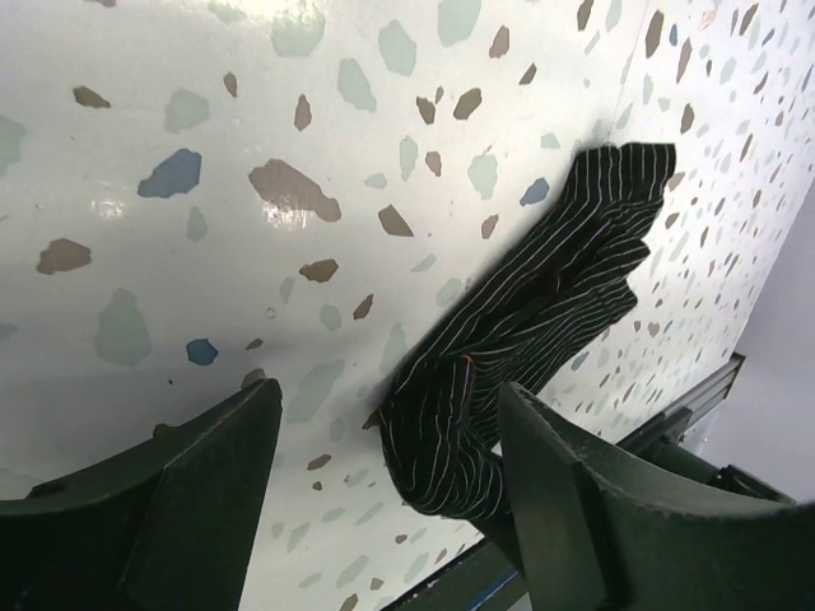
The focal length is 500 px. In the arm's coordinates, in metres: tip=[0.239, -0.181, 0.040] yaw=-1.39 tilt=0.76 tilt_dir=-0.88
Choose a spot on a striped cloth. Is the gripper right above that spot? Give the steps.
Striped cloth: at (558, 289)
Going straight down, the gripper lands at: (330, 346)
Offset right in the image ≈ 0.117 m
Offset up in the image ≈ -0.010 m (as if seen from straight overhead; perspective puts the point's pixel above the landing spot)
Image right, in the arm's axes = (cos(yaw), sin(yaw)) = (cos(-1.39), sin(-1.39)) = (0.180, -0.984)
Image up, in the arm's axes = (-sin(yaw), cos(yaw)) = (0.984, 0.180)
Move = offset right × image right + offset up × image up = 0.117 × (0.180, -0.984) + (-0.010) × (0.984, 0.180) = (0.011, -0.117) m
New position = tip + move = (0.239, -0.181) + (0.011, -0.117) = (0.250, -0.298) m
Length of the move = √(0.011² + (-0.117)²) = 0.118 m
Lined up (within 0.02 m)? 0.118 ≥ 0.02, so no
